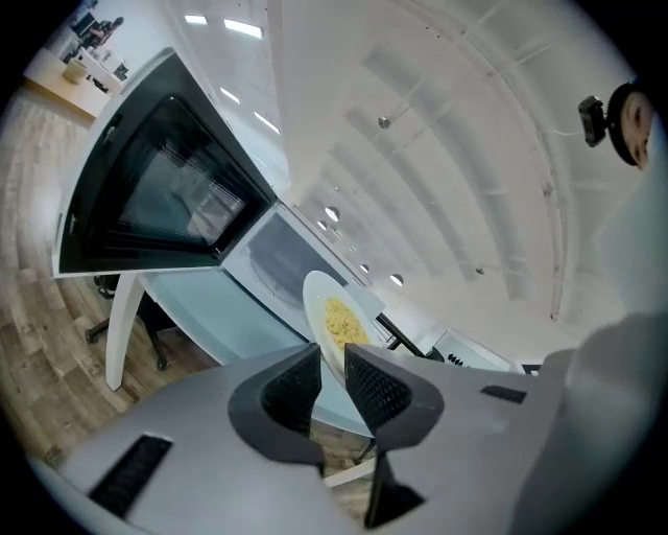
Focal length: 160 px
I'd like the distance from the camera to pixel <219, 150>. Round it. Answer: That's 15 centimetres.
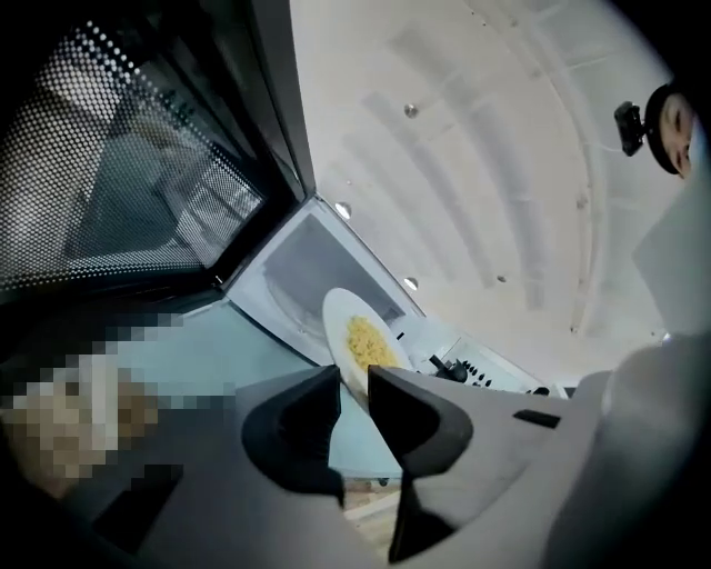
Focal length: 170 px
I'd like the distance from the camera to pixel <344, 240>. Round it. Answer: That's 29 centimetres.
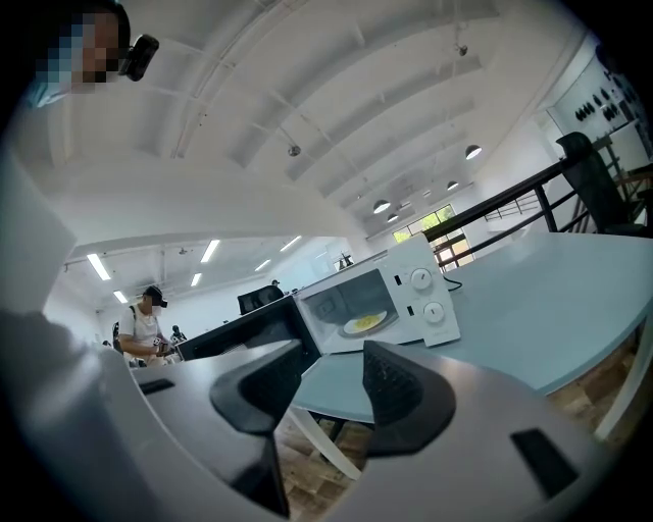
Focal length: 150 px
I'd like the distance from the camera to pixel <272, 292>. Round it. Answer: That's 114 centimetres.
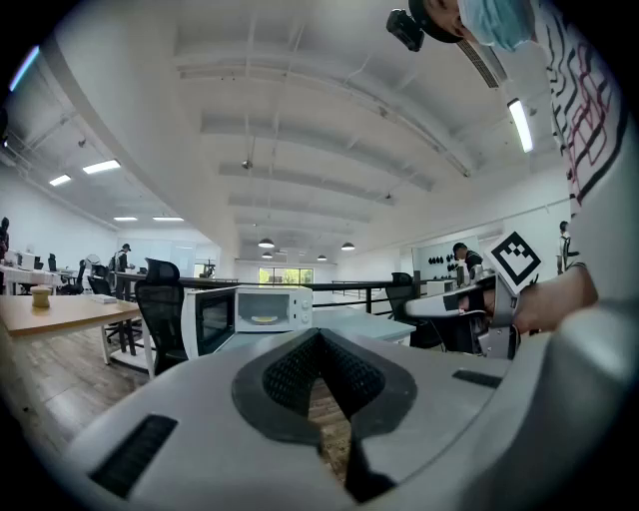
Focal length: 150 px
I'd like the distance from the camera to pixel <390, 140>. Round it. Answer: That's 249 centimetres.
